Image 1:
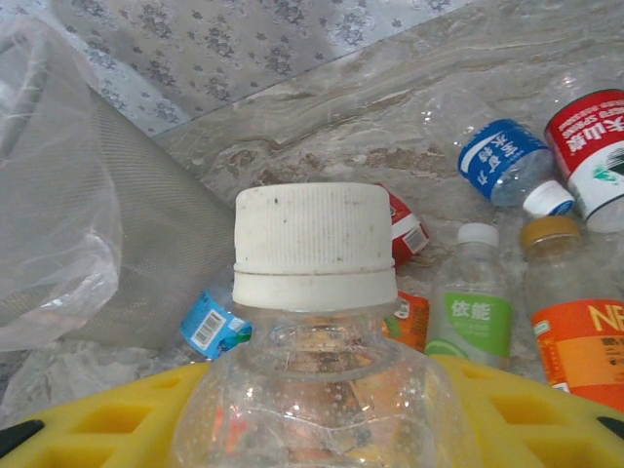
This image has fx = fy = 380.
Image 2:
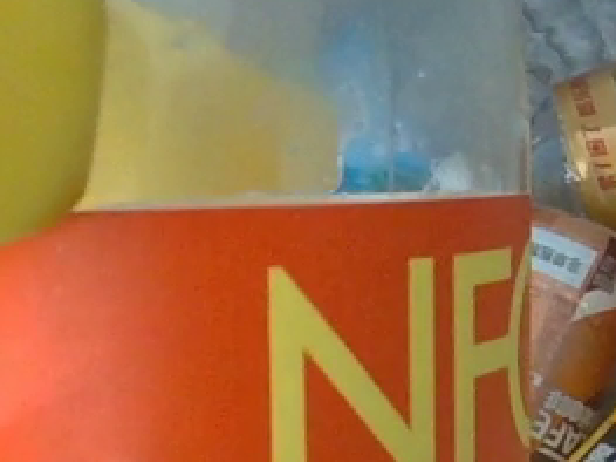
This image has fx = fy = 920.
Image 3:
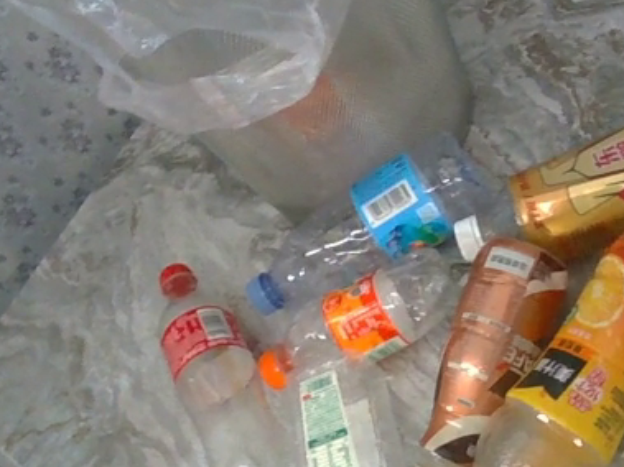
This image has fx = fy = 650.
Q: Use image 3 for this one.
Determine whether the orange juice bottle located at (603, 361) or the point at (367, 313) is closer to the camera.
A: orange juice bottle located at (603, 361)
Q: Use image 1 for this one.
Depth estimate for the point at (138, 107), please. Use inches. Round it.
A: 26
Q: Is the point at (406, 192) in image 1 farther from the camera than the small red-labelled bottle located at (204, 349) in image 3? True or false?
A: False.
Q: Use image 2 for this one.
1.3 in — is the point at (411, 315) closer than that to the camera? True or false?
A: False.
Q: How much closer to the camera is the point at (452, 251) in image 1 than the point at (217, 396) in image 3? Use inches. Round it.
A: 4
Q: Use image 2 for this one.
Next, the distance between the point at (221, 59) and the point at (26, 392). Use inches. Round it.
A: 1
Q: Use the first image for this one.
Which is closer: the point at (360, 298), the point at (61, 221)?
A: point at (360, 298)
